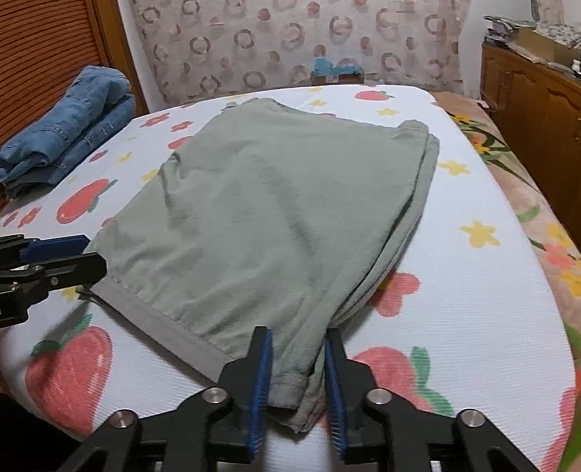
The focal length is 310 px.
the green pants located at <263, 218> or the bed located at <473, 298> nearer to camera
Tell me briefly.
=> Closer: the bed
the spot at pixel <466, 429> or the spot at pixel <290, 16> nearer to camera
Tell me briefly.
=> Closer: the spot at pixel <466, 429>
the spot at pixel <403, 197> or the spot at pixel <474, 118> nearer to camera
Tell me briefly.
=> Closer: the spot at pixel <403, 197>
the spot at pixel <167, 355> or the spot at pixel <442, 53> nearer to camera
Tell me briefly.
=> Closer: the spot at pixel <167, 355>
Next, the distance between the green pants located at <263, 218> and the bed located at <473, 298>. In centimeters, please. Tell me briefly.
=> Around 13.2 centimetres.
